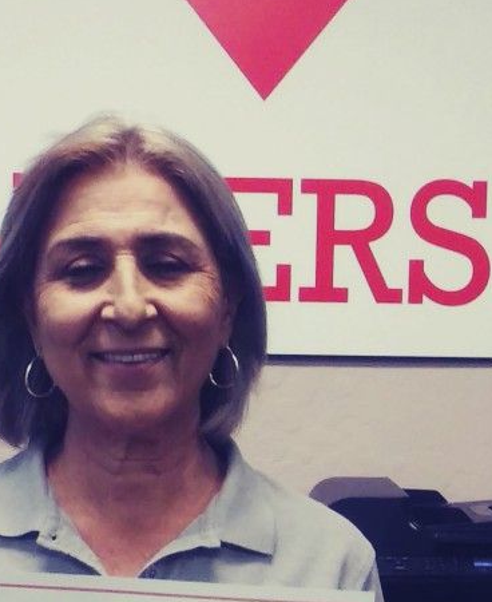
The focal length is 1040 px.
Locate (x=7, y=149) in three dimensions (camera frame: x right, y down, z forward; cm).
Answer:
(-37, -24, 161)

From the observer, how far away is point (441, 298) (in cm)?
169

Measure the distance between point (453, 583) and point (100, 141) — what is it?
76 cm

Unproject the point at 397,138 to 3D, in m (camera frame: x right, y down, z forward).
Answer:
(0.23, -0.25, 1.69)

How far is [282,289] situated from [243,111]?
0.28m

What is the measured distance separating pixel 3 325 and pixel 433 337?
2.86ft

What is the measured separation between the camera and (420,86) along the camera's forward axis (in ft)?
5.55

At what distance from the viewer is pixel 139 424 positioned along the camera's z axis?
897 millimetres

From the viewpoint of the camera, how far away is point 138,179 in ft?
3.10

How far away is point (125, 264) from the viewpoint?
91cm

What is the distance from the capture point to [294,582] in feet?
2.94

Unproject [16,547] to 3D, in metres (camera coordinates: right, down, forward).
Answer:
(-0.20, 0.22, 0.88)

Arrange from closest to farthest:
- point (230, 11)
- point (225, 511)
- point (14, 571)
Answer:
1. point (14, 571)
2. point (225, 511)
3. point (230, 11)

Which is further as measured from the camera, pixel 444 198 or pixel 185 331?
pixel 444 198

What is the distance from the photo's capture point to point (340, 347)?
65.8 inches

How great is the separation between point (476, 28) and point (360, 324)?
19.2 inches

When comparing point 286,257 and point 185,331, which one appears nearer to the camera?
point 185,331

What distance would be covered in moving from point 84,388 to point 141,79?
2.76 ft

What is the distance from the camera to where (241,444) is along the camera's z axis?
5.47ft

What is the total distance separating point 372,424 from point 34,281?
846mm

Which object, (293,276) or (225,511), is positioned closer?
(225,511)

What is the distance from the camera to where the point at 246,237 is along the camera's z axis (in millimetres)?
993

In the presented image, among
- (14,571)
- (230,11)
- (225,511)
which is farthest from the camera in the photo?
(230,11)
